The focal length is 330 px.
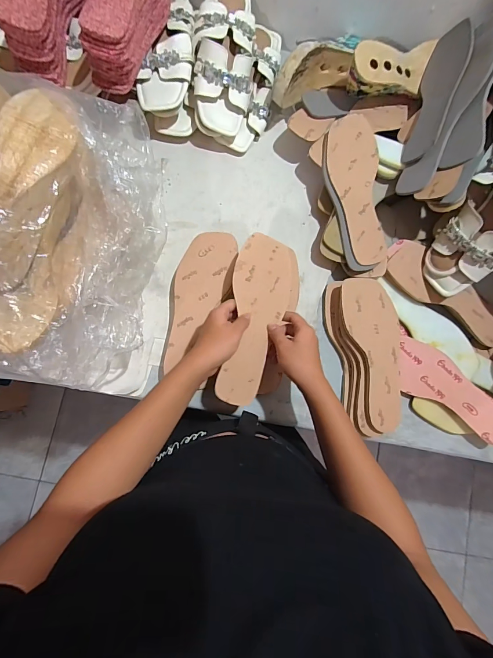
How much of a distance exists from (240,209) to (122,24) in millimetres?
283

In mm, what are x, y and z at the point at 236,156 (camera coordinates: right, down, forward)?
(-18, -310, 599)

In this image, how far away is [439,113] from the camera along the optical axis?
0.514 meters

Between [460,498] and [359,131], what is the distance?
1.446m

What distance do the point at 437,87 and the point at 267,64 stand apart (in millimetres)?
284

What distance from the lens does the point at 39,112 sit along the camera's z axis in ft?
1.166

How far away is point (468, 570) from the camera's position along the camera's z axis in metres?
1.290

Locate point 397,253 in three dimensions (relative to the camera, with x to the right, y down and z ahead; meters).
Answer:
(0.254, -0.127, 0.559)

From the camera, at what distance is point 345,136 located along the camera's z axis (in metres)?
0.545

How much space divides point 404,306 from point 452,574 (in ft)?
4.330

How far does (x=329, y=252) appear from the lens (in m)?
0.554

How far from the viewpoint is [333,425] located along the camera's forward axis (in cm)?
39.5

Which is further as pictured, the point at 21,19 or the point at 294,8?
the point at 294,8

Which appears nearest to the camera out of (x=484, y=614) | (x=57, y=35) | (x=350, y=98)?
(x=57, y=35)

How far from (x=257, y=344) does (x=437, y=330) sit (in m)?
0.316

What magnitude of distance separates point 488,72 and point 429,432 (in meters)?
0.539

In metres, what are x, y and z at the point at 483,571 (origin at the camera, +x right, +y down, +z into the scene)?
(0.922, 0.942, 1.297)

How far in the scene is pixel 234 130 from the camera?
0.565 m

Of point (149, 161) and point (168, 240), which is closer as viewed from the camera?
point (149, 161)

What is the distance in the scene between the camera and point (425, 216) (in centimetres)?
58.5

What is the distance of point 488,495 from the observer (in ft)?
4.353

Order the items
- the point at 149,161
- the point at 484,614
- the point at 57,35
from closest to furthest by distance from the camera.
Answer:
the point at 149,161
the point at 57,35
the point at 484,614

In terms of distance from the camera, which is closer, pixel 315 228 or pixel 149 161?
pixel 149 161
